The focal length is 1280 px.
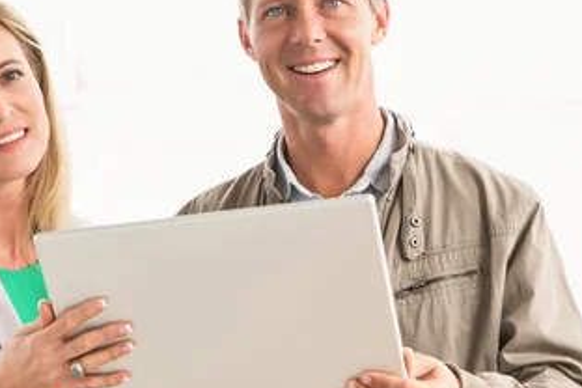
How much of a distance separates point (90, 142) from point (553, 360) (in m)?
2.29

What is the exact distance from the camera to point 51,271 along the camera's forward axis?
1.40 metres

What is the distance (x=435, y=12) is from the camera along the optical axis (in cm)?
435

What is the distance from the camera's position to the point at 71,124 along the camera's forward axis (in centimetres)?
359

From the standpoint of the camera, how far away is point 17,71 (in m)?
1.86

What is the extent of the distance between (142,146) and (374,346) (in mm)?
3270

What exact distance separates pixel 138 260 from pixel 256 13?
0.47 metres

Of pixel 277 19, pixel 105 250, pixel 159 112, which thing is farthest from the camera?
pixel 159 112

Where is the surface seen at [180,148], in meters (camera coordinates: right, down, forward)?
(-0.40, -0.16, 4.63)

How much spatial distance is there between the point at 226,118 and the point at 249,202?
2.85 meters

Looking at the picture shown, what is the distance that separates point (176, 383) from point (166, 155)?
3.20 m

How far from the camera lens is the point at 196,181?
4630 millimetres

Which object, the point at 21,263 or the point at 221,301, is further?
the point at 21,263

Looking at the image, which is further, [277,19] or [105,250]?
[277,19]

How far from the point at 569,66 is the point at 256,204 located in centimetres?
304

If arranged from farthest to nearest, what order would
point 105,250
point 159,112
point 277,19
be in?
1. point 159,112
2. point 277,19
3. point 105,250

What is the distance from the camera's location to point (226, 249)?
1397mm

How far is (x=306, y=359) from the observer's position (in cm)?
144

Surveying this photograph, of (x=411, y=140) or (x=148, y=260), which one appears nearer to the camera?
(x=148, y=260)

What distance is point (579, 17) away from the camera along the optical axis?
172 inches

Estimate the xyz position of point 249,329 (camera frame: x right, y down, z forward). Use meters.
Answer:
(-0.05, 0.15, 1.44)

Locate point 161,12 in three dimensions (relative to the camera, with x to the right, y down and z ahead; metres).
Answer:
(-0.41, -0.57, 4.04)

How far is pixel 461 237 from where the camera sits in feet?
5.42
